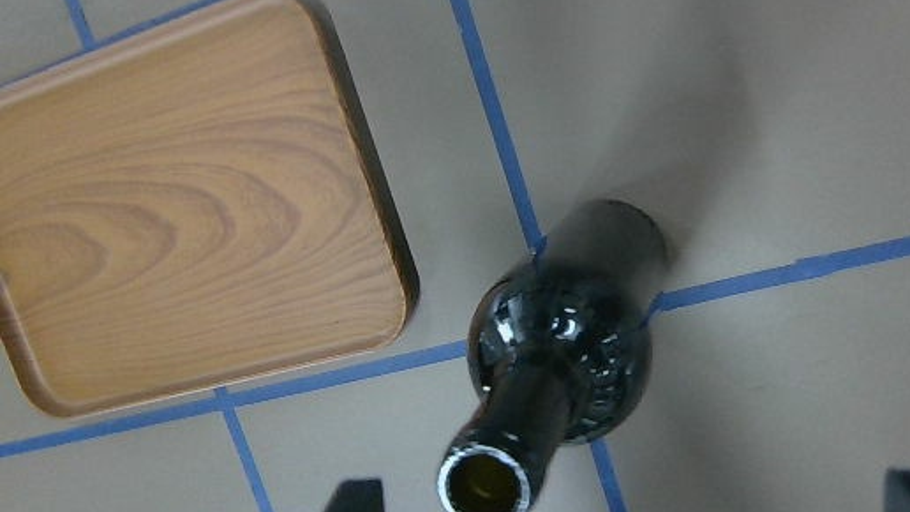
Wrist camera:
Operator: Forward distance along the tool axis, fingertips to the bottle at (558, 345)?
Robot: About 13.5 cm
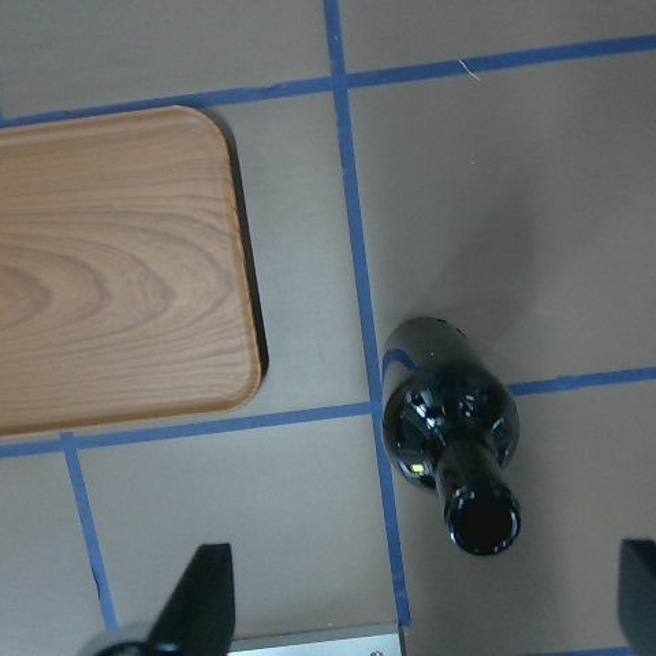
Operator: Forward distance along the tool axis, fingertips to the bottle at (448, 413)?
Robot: About 14.8 cm
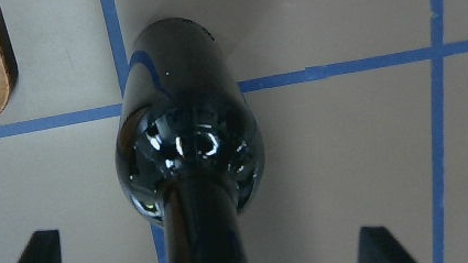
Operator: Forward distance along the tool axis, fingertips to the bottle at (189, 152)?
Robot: About 5.8 cm
